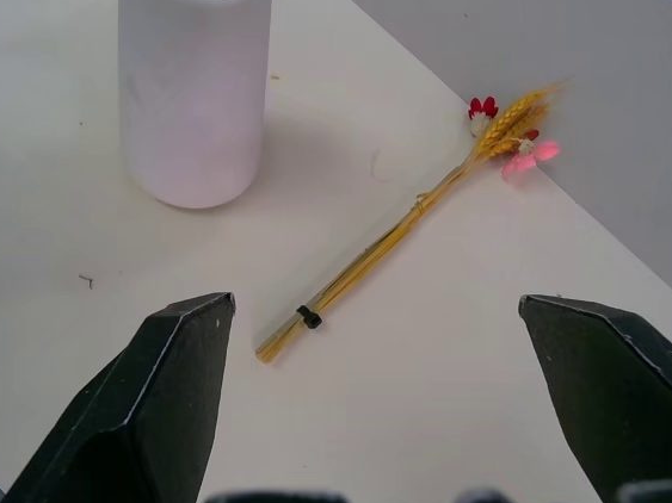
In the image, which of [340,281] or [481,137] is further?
[481,137]

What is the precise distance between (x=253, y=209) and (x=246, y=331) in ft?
0.261

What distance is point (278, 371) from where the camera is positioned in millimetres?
265

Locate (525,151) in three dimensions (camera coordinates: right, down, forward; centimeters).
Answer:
(14.8, -7.8, 36.7)

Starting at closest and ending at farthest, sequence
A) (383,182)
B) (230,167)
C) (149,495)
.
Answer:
(149,495) → (230,167) → (383,182)

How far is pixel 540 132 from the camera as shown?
0.421 meters

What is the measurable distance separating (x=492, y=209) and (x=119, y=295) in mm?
269

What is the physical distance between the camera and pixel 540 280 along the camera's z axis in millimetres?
352

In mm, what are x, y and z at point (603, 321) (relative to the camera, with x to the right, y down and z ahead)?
(43, 11, 75)

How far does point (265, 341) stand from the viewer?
26.8 centimetres

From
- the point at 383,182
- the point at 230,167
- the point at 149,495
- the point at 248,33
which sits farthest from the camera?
the point at 383,182

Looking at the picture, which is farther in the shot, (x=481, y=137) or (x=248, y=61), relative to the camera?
(x=481, y=137)

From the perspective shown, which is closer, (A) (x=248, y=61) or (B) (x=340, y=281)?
(A) (x=248, y=61)

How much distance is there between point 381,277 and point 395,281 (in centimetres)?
1.0

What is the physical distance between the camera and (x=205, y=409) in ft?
0.279

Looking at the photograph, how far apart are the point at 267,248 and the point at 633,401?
242mm

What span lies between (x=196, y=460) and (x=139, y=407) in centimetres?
2.4

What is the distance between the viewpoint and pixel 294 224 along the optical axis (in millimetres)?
305

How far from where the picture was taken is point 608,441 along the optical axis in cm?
7.4

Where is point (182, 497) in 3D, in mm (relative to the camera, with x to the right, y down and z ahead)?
(-24, 38, 72)

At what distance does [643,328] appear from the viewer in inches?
2.85

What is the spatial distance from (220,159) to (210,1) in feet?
0.278

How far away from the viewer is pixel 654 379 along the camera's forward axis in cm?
6.4
